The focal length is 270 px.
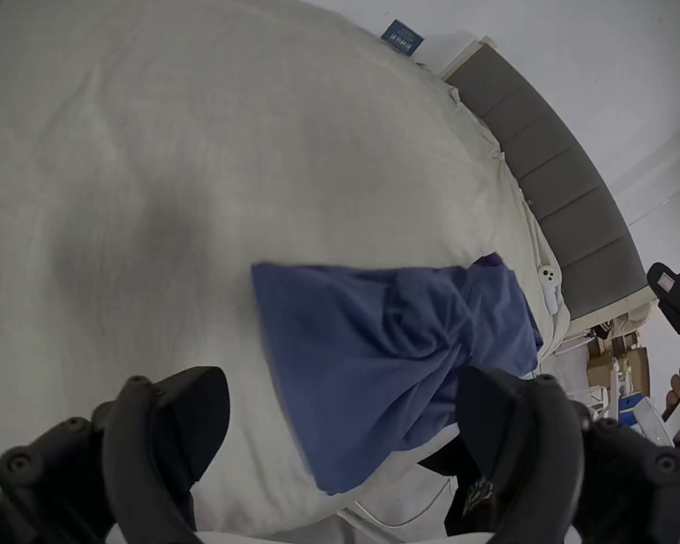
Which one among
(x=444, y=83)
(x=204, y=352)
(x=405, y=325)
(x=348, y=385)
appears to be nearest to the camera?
(x=204, y=352)

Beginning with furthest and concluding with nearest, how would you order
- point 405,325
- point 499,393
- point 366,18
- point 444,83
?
point 444,83 > point 366,18 > point 405,325 > point 499,393

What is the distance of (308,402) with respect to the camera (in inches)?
7.38

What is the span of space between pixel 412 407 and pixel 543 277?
61.7 centimetres

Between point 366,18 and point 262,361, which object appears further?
point 366,18

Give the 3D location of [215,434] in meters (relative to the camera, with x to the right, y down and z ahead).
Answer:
(-0.046, 0.062, 0.082)

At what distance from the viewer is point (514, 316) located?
0.30 meters

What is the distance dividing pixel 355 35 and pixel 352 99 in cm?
47.5

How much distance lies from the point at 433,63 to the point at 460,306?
1.25 meters

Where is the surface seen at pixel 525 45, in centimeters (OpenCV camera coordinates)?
(96.0, -113.3, 79.3)

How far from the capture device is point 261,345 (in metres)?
0.19

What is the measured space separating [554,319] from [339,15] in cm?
122.0

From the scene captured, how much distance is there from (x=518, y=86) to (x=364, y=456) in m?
1.15

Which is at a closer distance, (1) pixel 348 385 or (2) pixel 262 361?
(2) pixel 262 361

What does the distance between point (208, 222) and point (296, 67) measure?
0.33 m

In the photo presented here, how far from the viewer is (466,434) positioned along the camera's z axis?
0.281 feet

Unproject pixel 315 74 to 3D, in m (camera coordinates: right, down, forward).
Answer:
(-0.042, -0.325, 0.361)

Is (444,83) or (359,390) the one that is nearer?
(359,390)

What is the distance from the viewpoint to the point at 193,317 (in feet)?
0.54

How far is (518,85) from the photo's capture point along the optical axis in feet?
2.19

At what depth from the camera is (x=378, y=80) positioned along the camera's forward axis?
1.601ft

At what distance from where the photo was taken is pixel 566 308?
58.3cm

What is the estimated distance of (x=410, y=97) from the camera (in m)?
0.55
